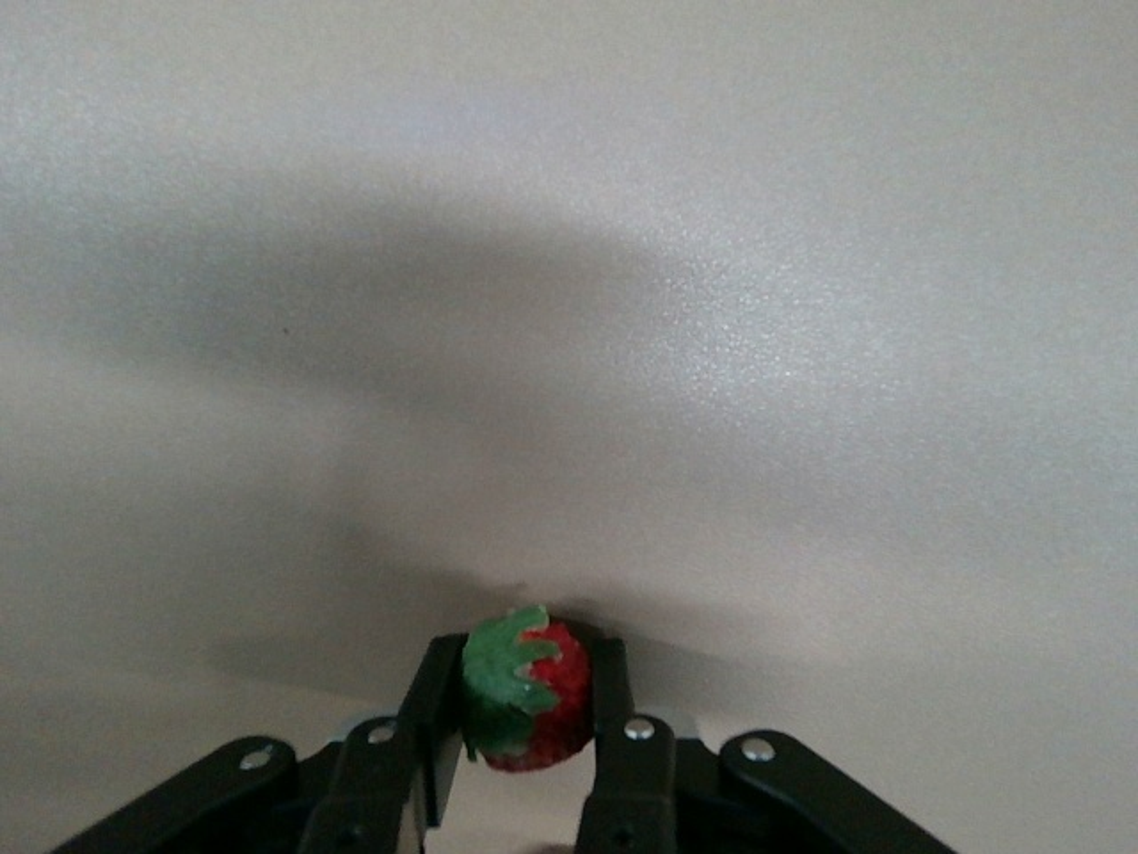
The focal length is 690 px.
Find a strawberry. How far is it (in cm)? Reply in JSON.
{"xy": [527, 675], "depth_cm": 13.5}
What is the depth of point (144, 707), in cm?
15.6
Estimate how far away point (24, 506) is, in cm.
14.7
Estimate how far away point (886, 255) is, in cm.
14.3
